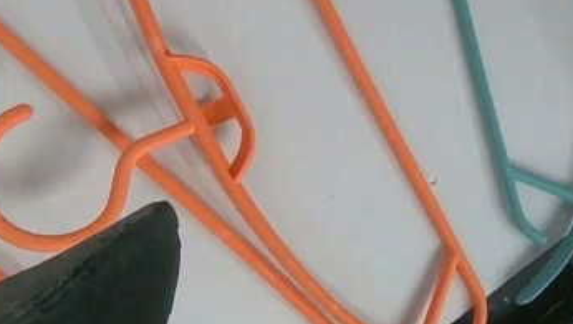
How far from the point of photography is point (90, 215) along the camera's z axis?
0.324 m

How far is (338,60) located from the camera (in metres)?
0.360

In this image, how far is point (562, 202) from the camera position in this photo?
395mm

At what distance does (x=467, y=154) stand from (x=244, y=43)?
13.3cm

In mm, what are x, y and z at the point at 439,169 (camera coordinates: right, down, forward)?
(82, 4, 373)

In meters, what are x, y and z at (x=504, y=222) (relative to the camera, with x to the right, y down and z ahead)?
(0.121, 0.034, 0.383)

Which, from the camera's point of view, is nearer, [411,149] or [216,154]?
[216,154]

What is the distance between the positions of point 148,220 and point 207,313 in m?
0.207

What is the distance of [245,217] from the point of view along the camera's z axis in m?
0.329

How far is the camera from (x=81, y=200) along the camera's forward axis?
1.061 ft

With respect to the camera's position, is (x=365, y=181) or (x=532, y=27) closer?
(x=365, y=181)

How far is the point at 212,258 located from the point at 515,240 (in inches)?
6.59

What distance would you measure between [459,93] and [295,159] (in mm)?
100

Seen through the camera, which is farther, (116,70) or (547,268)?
(547,268)

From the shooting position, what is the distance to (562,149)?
1.300 ft

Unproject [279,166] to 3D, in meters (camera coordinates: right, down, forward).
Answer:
(-0.002, 0.002, 0.348)

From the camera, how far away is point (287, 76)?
1.154 feet

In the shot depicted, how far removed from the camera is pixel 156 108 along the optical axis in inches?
13.15

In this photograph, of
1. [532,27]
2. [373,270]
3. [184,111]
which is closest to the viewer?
[184,111]

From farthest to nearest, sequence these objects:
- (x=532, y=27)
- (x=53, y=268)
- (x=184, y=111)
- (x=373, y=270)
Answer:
(x=532, y=27), (x=373, y=270), (x=184, y=111), (x=53, y=268)

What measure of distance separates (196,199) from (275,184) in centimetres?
3.9

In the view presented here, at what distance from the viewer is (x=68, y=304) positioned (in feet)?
0.343

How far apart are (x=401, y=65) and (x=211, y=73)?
0.337ft
